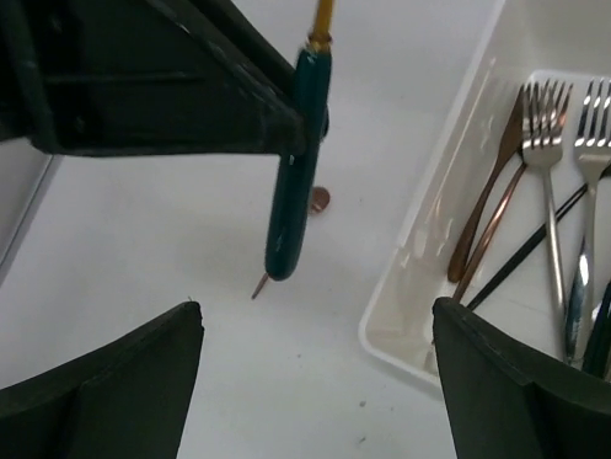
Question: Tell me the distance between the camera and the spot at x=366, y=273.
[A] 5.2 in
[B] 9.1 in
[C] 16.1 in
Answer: [C]

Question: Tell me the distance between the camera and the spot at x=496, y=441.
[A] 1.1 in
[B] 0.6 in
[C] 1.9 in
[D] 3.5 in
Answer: [D]

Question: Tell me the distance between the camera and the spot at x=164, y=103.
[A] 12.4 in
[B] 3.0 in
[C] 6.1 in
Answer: [C]

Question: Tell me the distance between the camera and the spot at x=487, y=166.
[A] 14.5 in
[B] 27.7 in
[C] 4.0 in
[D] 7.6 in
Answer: [A]

